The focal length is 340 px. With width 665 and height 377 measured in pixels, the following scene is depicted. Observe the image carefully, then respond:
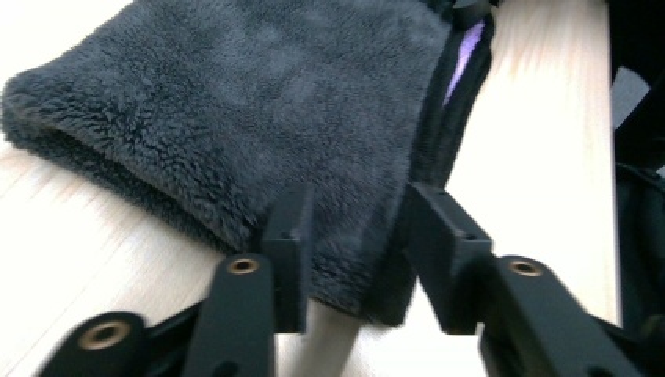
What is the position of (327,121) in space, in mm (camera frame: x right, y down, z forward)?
(-2, -29, 146)

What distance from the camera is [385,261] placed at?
11.1 centimetres

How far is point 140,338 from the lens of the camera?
0.055 m

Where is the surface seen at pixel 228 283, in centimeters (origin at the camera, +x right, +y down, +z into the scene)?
(-2.0, 1.8, 6.5)

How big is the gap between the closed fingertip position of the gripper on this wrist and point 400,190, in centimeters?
2.8

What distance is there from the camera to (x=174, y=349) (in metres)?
0.062

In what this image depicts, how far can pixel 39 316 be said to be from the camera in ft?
0.329

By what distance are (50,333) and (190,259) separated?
42 mm

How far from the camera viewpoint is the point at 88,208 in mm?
117

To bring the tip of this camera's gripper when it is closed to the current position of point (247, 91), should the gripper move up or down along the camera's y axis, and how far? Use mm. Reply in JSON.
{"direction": "up", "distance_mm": 46}

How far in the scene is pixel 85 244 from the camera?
11.2cm

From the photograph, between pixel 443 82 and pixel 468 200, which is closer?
pixel 468 200

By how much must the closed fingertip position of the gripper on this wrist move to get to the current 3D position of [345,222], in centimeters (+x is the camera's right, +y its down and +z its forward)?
(-0.5, 0.4, 0.3)

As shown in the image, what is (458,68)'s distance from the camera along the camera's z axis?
184 mm

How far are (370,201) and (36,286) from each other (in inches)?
4.33

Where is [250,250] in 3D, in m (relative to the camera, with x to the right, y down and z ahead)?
(-0.023, 0.017, 0.095)

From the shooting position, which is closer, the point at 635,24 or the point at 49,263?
the point at 49,263

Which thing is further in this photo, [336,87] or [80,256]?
[336,87]

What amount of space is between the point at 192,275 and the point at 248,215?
0.121 ft

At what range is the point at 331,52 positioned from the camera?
17.2 centimetres

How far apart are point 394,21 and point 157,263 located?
16.1 cm

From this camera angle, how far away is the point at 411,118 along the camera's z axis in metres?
0.163

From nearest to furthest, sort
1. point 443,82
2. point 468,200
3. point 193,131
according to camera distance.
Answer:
point 193,131
point 468,200
point 443,82

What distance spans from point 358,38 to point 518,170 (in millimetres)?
108

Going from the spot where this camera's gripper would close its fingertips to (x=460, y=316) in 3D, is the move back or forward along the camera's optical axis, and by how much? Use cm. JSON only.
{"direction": "back", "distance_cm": 3.7}

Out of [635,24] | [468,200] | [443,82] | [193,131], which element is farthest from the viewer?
[635,24]

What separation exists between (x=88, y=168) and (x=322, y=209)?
8.0 centimetres
